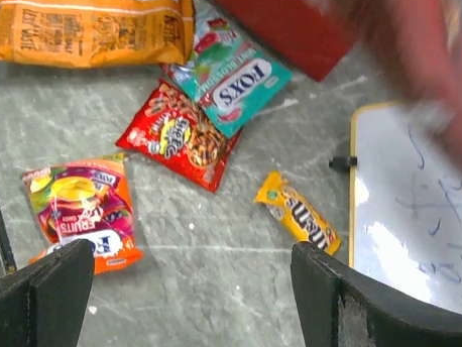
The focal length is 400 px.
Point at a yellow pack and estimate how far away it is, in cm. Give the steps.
Pixel: (287, 207)
Endpoints: (263, 184), (333, 254)
Size in the image = sqrt((333 - 263)^2 + (254 - 184)^2) = 99 px
Actual size ≈ 12.7 cm
Distance = focal length * actual size / size in the image = 400 * 12.7 / 99 = 51.3 cm
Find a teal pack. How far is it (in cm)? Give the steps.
Pixel: (227, 77)
Endpoints: (193, 40), (260, 107)
Size in the image = sqrt((260 - 193)^2 + (107 - 40)^2) = 95 px
Actual size ≈ 13.3 cm
Distance = focal length * actual size / size in the image = 400 * 13.3 / 95 = 56.0 cm
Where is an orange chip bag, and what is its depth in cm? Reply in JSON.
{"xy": [62, 13], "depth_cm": 53.1}
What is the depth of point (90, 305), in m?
0.487
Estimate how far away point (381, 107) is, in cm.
52.3
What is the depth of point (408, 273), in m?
0.463
